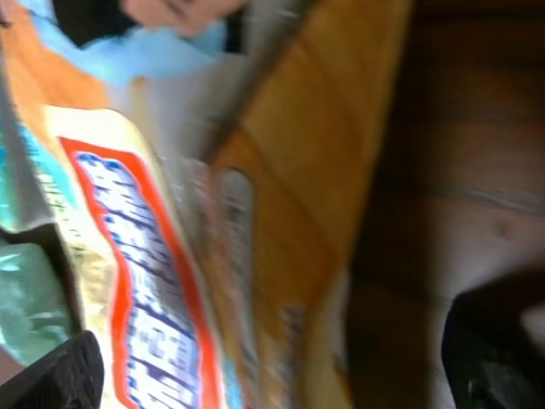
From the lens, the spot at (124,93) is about 0.09 metres away.
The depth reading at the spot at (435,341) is 0.10 metres.
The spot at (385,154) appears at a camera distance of 0.10 metres.
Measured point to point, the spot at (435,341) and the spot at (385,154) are 0.05 metres apart.
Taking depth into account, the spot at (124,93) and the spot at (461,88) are 0.07 metres apart.
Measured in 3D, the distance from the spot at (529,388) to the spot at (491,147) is 0.04 metres.
